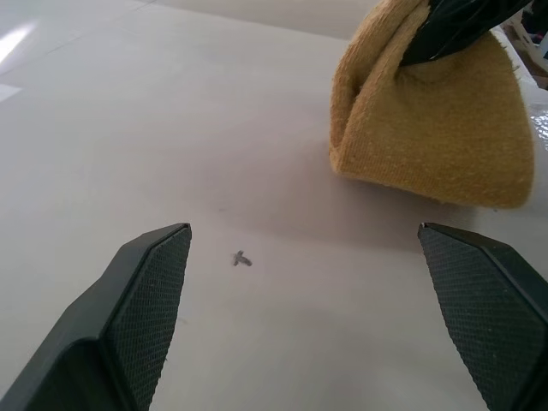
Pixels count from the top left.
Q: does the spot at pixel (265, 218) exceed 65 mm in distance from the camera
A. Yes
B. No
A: A. Yes
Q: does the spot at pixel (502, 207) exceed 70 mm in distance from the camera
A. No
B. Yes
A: B. Yes
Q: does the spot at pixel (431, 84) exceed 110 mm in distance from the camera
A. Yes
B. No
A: A. Yes
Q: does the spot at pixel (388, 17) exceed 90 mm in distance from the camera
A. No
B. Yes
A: B. Yes
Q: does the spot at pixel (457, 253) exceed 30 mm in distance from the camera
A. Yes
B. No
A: A. Yes
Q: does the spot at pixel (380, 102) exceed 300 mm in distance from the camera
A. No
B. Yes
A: A. No
